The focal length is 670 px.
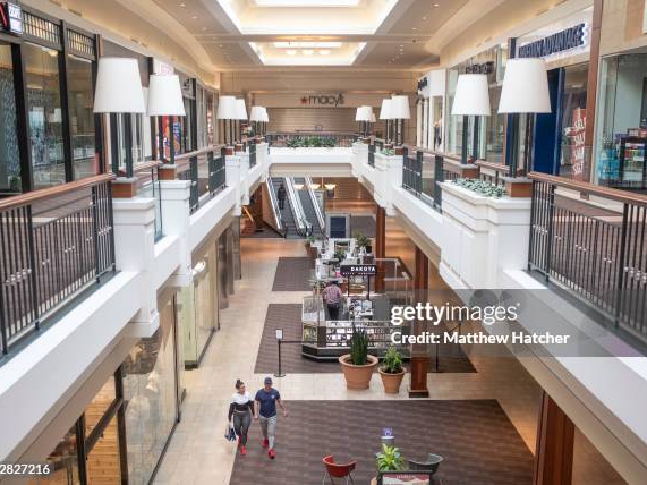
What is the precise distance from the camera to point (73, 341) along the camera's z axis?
163 inches

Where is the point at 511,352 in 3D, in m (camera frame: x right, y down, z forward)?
(1.74, 1.02, 6.19)

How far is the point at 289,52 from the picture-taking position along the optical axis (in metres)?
30.4

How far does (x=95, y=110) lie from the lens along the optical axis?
5690mm

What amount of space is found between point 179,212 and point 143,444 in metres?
3.65

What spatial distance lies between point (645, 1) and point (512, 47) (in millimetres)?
7054

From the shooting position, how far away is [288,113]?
41.3 meters

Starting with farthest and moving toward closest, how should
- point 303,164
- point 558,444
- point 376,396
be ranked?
point 303,164 > point 376,396 > point 558,444

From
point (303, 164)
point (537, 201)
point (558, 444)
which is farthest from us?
point (303, 164)

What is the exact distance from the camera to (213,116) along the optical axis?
110ft

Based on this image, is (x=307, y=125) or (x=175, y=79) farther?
(x=307, y=125)

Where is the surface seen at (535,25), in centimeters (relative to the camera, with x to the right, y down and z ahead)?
(469, -481, 1486)

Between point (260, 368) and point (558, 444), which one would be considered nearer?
point (558, 444)

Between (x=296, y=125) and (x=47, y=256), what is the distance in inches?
1476

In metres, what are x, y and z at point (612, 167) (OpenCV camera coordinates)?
(4.74, -1.24, 11.02)

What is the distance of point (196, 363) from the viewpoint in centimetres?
1407

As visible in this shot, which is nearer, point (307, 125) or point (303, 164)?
point (303, 164)

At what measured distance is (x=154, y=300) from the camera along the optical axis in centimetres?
593

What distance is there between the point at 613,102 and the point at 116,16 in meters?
11.1

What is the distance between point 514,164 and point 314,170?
1929 centimetres

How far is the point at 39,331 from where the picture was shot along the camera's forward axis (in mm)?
3973

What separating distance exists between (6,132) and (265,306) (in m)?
9.77

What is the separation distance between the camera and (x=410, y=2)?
1591cm
